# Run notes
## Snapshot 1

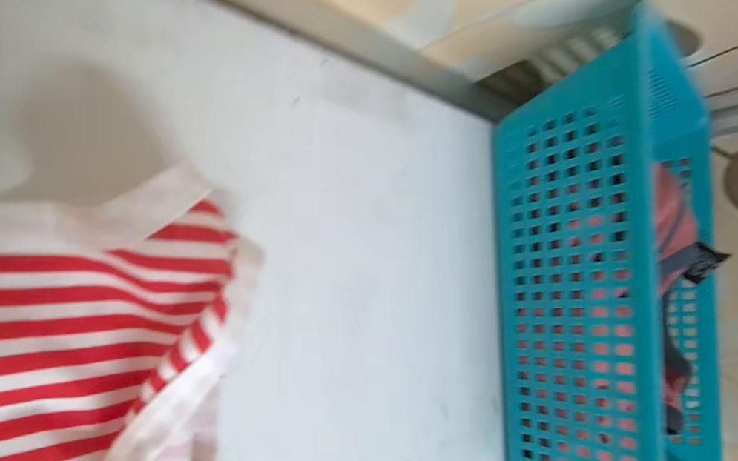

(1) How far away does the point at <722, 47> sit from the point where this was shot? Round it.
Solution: ~42 cm.
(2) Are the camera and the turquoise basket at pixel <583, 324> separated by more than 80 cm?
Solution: No.
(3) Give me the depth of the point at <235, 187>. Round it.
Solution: ~20 cm.
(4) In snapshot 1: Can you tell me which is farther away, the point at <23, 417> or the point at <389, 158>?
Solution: The point at <389, 158>.
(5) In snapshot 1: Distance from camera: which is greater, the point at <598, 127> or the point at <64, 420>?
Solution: The point at <598, 127>.
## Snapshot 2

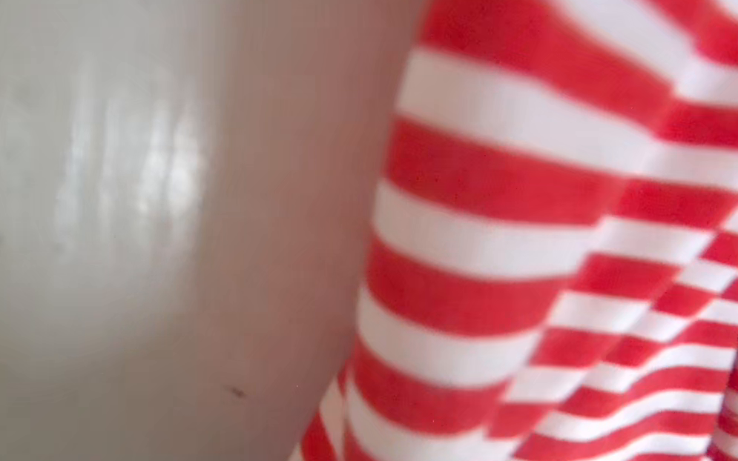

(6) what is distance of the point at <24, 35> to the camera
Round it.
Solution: ~4 cm.
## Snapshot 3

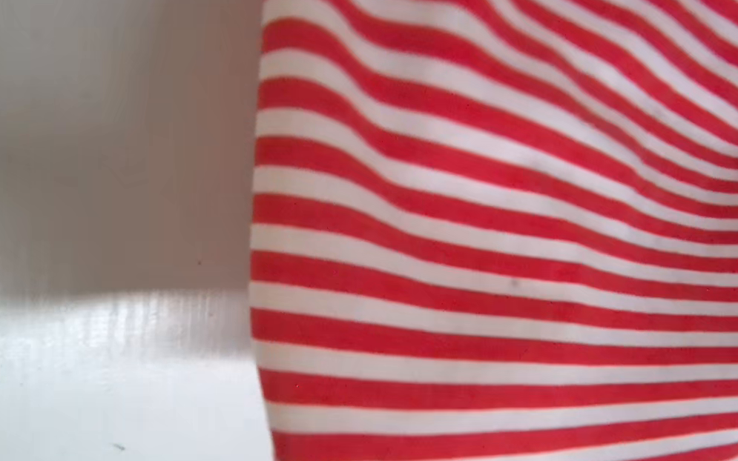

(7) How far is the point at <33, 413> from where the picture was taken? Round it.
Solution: ~12 cm.
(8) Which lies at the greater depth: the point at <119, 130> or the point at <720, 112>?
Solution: The point at <720, 112>.
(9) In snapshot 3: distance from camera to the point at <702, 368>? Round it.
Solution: ~19 cm.
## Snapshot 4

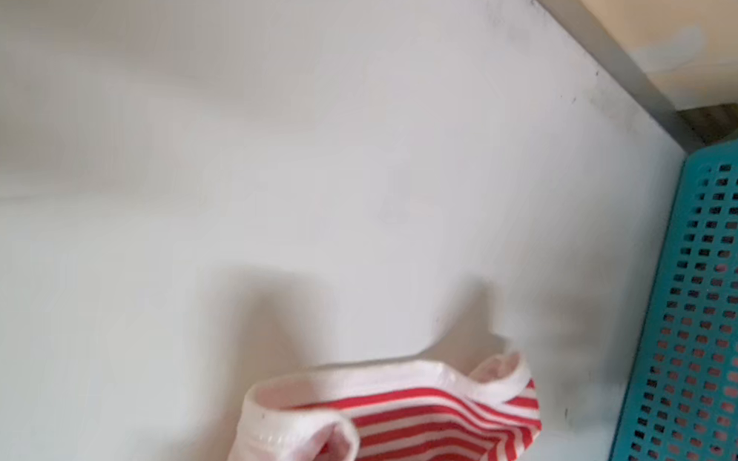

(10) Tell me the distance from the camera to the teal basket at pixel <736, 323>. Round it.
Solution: ~39 cm.
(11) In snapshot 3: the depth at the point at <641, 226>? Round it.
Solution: ~18 cm.
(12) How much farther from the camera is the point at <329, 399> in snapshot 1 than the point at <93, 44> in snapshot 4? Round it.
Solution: 9 cm.
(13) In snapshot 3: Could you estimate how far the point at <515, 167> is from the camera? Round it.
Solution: ~14 cm.
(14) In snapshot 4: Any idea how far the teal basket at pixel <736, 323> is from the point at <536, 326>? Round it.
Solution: ~17 cm.
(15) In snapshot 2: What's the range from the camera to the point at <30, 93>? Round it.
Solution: ~4 cm.
